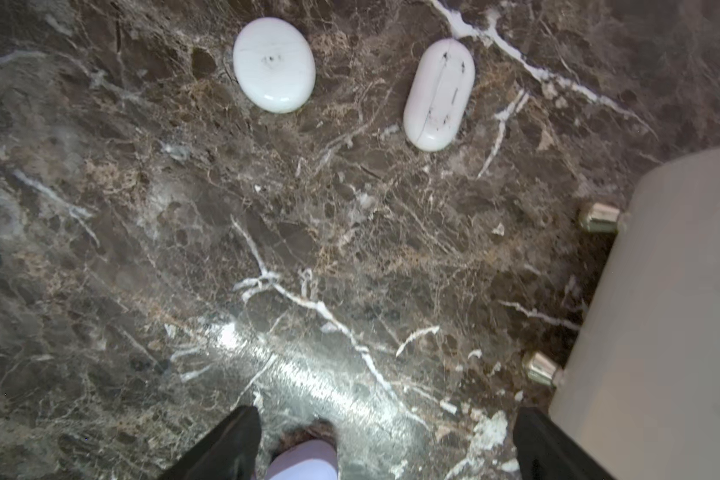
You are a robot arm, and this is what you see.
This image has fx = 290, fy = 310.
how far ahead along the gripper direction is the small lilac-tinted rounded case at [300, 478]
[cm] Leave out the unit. 6.1
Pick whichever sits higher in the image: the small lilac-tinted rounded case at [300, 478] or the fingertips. the fingertips
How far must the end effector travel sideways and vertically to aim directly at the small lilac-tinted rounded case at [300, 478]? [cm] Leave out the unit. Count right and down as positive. -6.4, 14.8
